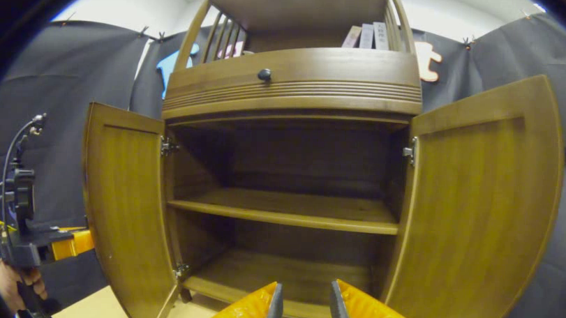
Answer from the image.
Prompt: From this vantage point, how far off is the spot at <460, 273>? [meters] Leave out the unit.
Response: 0.154

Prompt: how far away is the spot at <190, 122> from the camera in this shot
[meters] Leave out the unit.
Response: 0.481

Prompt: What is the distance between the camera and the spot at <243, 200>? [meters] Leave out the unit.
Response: 0.583

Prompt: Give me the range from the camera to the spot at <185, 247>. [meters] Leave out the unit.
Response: 0.580

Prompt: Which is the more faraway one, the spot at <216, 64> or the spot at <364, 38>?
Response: spot at <364, 38>

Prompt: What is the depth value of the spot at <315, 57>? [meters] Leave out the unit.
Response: 0.408

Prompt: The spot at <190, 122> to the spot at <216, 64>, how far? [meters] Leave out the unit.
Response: 0.164

